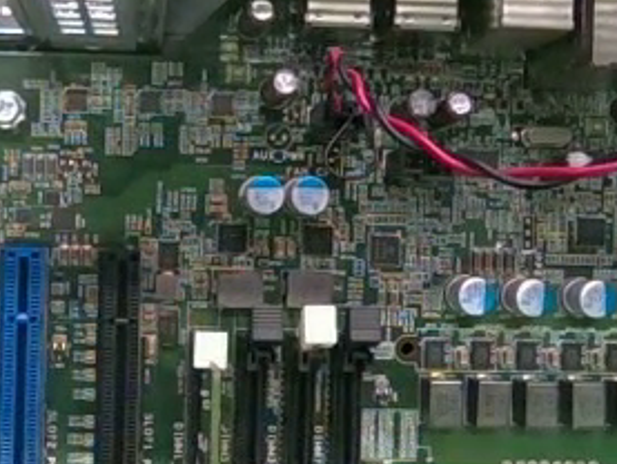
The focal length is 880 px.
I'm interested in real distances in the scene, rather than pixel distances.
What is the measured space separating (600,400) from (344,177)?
7.3 centimetres

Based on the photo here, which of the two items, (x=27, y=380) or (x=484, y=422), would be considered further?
(x=484, y=422)

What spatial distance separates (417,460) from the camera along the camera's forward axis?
19.8cm

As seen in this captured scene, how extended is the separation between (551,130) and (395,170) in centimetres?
3.6

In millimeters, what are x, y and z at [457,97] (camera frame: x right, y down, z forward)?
(30, -28, 188)

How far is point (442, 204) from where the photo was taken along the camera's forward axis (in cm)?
20.0

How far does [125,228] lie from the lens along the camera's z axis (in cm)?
18.7

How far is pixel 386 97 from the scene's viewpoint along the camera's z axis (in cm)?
19.7

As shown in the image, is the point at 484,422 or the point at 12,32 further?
the point at 484,422

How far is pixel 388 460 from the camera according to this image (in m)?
0.20

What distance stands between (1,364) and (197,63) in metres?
0.08

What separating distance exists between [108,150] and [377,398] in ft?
0.26

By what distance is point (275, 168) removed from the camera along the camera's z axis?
19.3 centimetres

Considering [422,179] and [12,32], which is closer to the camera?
[12,32]

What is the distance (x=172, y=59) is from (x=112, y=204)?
1.35 inches

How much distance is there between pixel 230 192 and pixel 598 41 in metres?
0.08

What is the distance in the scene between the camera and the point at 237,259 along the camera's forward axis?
0.19 m

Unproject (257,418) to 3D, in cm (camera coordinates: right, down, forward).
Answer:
(-1.1, 4.0, 18.9)

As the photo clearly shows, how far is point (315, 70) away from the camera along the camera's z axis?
19.4 centimetres

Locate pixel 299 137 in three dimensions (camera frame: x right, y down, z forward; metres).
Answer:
(-0.002, -0.021, 0.194)

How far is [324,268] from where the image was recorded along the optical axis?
0.19 meters
